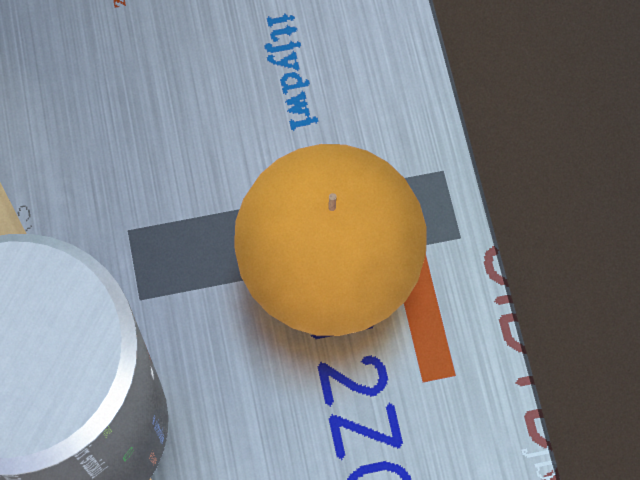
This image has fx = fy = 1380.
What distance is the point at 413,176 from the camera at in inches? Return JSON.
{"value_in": 21.5}
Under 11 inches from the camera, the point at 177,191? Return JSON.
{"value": false}
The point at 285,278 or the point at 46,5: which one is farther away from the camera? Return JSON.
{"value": "point at 46,5"}
